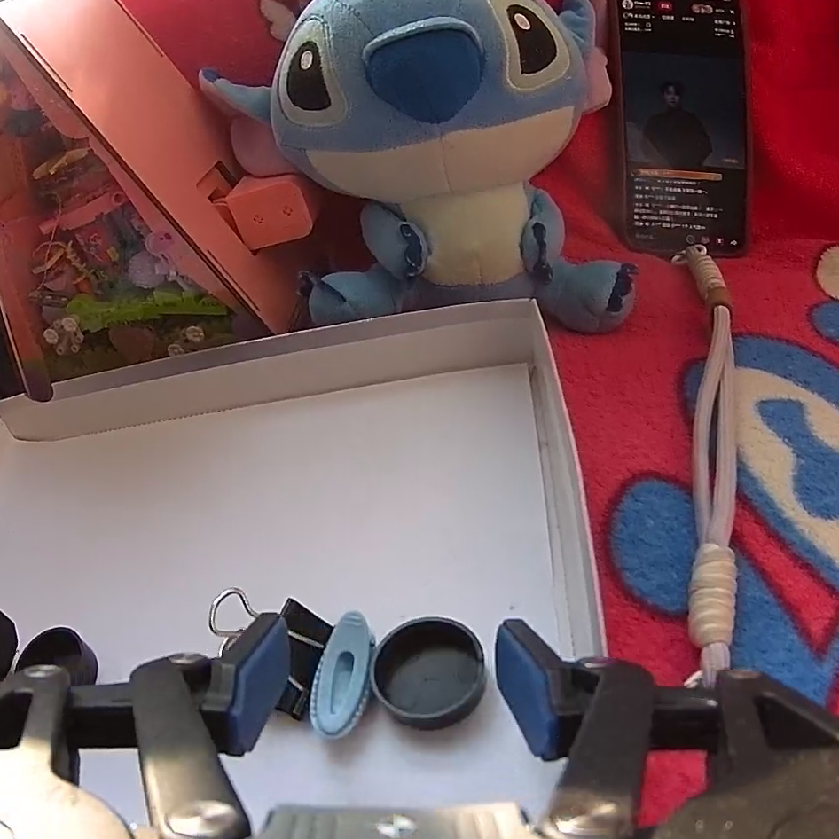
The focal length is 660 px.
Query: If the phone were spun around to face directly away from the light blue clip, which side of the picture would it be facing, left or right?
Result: right
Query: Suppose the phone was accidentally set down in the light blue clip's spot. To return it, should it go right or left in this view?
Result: right
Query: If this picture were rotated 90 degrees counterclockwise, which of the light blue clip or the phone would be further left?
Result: the phone
